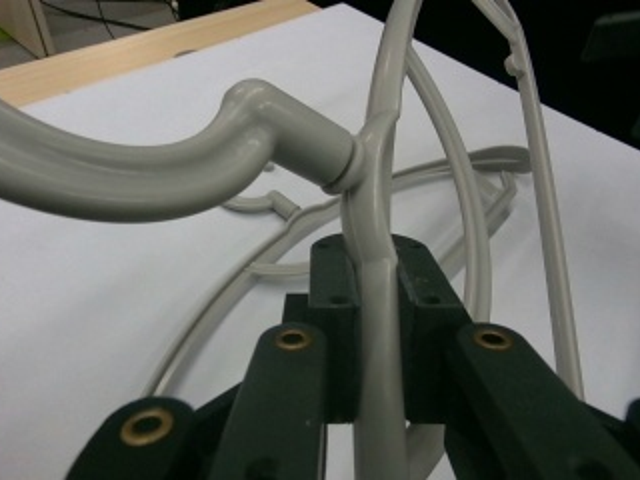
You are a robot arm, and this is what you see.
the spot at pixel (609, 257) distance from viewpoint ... 357 mm
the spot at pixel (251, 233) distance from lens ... 309 mm
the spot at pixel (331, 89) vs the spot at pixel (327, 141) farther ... the spot at pixel (331, 89)
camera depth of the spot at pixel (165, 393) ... 226 mm
